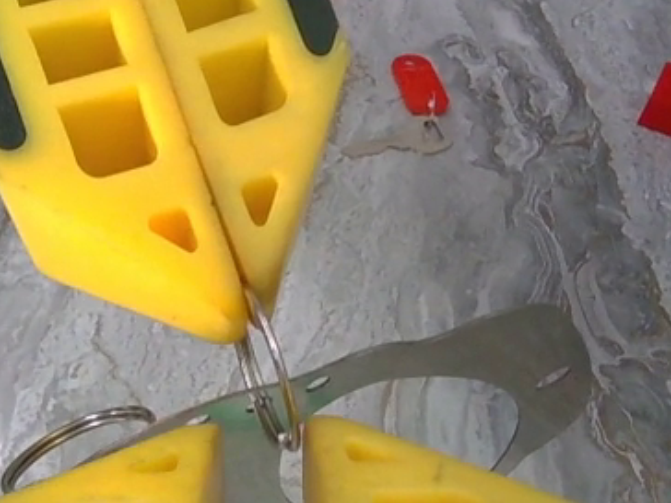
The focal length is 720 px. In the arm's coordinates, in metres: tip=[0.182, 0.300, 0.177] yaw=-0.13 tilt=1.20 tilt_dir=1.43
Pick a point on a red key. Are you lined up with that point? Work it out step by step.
Red key: pixel (415, 76)
Going straight down, the gripper lands: below the image
Gap right in the image ≈ 0.086 m
Gap up in the image ≈ 0.263 m
Image right, in the arm's axes = (cos(yaw), sin(yaw)) = (cos(-0.13), sin(-0.13)) = (0.992, -0.130)
Image up, in the arm's axes = (-sin(yaw), cos(yaw)) = (0.130, 0.992)
Move = gap right × image right + gap up × image up = 0.086 × (0.992, -0.130) + 0.263 × (0.130, 0.992) = (0.120, 0.250) m
Goal = tip + move = (0.182, 0.300) + (0.120, 0.250) = (0.302, 0.550) m
Length of the move = √(0.120² + 0.250²) = 0.277 m
Lined up (within 0.02 m)? 0.277 ≥ 0.02, so no
